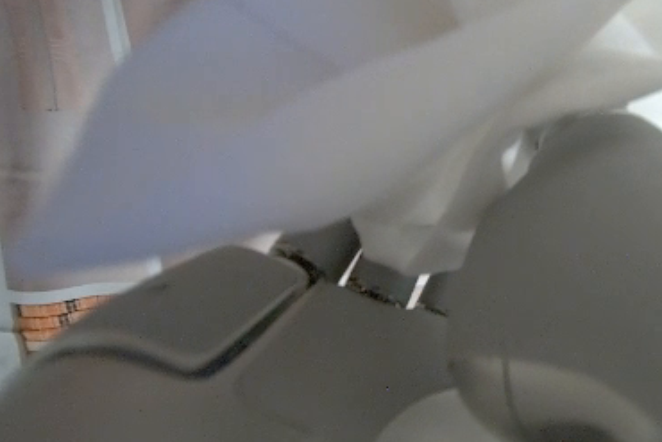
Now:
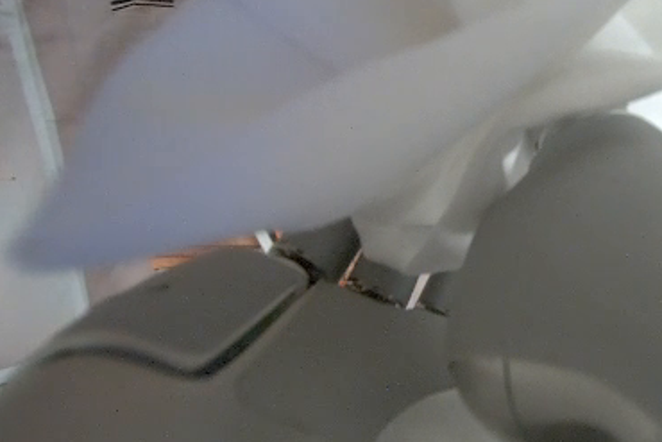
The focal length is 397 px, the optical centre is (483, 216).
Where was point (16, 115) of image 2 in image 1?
[100, 49]
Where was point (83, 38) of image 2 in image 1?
out of view
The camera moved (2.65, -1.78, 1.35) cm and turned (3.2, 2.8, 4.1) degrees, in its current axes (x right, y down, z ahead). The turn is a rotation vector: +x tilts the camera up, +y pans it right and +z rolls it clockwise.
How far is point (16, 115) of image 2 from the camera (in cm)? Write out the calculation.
In image 1: (100, 49)
Lens distortion: small, but non-square pixels can throw off triangulation
Estimated depth ~ 39.8 cm
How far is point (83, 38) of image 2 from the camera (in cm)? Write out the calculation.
In image 1: out of view, so can't triangulate
Estimated depth ~ 40.0 cm
